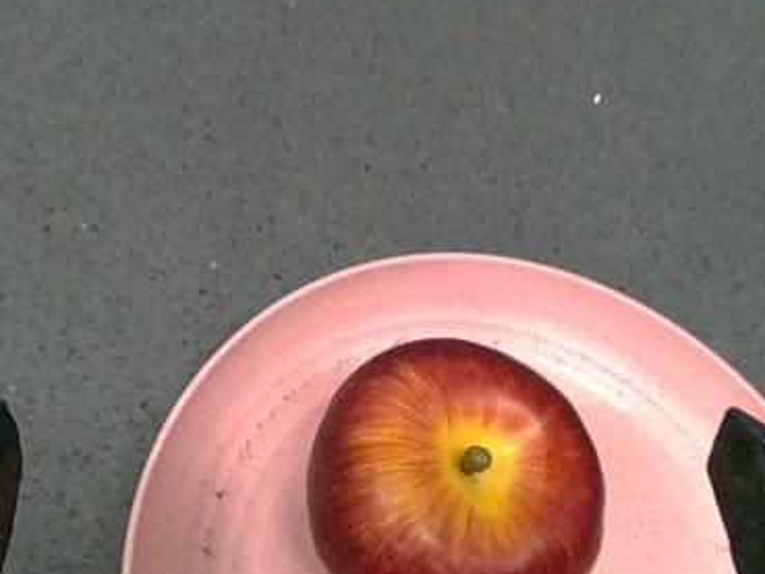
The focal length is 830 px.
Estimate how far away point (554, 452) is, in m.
0.205
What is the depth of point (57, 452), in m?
0.272
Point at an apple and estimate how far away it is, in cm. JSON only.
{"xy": [455, 485], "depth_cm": 20.0}
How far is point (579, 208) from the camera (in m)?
0.357
